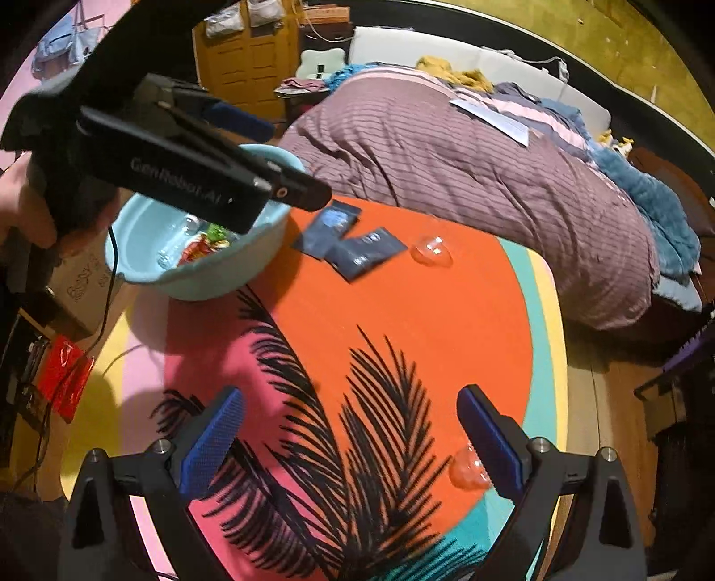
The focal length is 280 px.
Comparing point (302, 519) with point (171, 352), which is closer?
point (302, 519)

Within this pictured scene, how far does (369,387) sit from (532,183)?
0.615 meters

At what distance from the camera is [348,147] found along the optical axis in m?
0.546

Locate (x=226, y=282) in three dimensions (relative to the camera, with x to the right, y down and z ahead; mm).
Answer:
(-135, -29, 270)

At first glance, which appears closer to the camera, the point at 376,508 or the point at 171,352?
the point at 376,508

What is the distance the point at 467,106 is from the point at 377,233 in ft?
1.815

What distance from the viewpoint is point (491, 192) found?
0.528 m

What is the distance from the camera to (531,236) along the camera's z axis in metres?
0.530

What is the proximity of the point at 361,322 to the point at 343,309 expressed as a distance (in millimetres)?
25

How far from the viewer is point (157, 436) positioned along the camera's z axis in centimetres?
20.8

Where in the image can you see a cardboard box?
[85, 286]

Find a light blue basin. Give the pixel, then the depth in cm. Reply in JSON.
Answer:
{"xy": [148, 215], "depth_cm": 30.2}

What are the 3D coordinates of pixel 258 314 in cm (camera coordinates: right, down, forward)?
(-10.6, 0.6, 29.4)

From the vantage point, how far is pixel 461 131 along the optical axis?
1.703 feet

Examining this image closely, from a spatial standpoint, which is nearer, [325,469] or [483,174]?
[325,469]

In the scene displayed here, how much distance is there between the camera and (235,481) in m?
0.197

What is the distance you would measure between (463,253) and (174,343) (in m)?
0.393

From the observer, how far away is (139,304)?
29.3 cm

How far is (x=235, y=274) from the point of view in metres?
0.271
